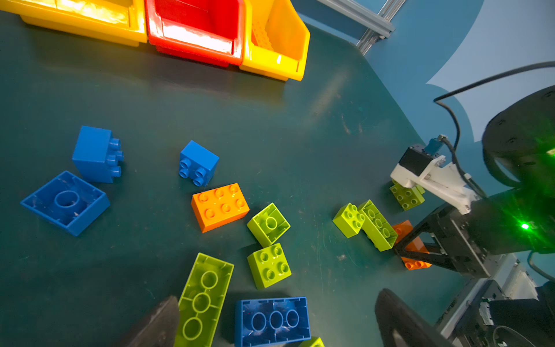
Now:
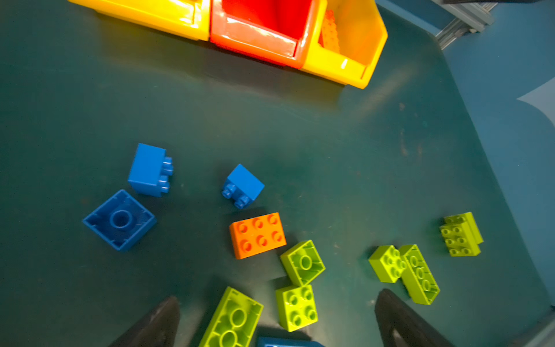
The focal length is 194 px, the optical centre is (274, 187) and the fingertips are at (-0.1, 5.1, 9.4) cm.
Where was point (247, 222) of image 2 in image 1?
[208, 193]
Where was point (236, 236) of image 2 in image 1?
[198, 206]
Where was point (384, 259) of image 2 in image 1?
[345, 214]
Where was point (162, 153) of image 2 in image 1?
[108, 134]
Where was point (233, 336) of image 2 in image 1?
[207, 298]
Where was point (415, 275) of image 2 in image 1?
[375, 225]
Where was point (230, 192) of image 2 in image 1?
[187, 169]
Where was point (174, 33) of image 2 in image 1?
[112, 39]
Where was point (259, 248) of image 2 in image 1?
[223, 215]
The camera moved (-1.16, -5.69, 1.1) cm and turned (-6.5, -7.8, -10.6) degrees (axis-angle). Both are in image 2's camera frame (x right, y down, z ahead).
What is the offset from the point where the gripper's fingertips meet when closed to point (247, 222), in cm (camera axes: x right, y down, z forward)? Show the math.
Match in image 1: (208, 193)
Lens distortion: small
With the camera's turn undone = (208, 193) rotated by (6.5, 7.8, 10.6) degrees = (238, 162)
Parallax in y = 162 - 222 = -60 px
Pixels from centre = 162 - 187 = -25 px
Depth = (focal length · move down - pixels from centre · move ahead) / parallax = (194 · (-5.69) - (-25) · 1.1) / (-60) = (-1103.86 - (-27.5)) / (-60) = -1076.36 / (-60) = 17.9 cm
Right of the camera ≈ -2.4 cm
Down from the camera ≈ 3.0 cm
Offset = (right, down, depth) - fingertips = (-2.4, 3.0, 17.9) - (-0.1, 5.1, 9.4) = (-2.3, -2.1, 8.5) cm
If I closed now, would that point be between the fingertips? no
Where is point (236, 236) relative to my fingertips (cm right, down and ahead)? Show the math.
Match in image 1: (198, 206)
Lens distortion: small
With the camera's turn undone = (198, 206) rotated by (6.5, 7.8, 10.6) degrees = (227, 172)
Parallax in y = 172 - 236 = -64 px
Pixels from centre = 172 - 187 = -15 px
Depth = (focal length · move down - pixels from centre · move ahead) / parallax = (194 · (-5.69) - (-15) · 1.1) / (-64) = (-1103.86 - (-16.5)) / (-64) = -1087.36 / (-64) = 17.0 cm
Right of the camera ≈ -3.3 cm
Down from the camera ≈ 4.0 cm
Offset = (right, down, depth) - fingertips = (-3.3, 4.0, 17.0) - (-0.1, 5.1, 9.4) = (-3.2, -1.1, 7.6) cm
If I closed now, would that point be between the fingertips? no
